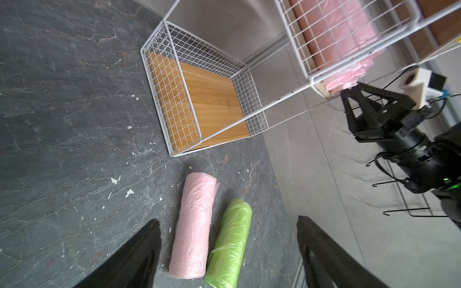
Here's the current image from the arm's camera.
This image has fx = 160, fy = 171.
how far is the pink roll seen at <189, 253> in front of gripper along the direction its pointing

I'd say 68 millimetres.

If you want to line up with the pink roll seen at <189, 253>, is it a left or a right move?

Pretty sure it's left.

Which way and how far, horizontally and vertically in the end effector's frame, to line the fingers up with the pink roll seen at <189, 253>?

In the end effector's frame, pointing the fingers straight at the pink roll seen at <189, 253> calls for a shift of 55 millimetres left and 144 millimetres down.

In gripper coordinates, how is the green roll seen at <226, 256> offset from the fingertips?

Shift 6 millimetres left, 195 millimetres down and 92 millimetres forward.

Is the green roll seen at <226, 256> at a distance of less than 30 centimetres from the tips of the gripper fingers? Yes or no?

yes

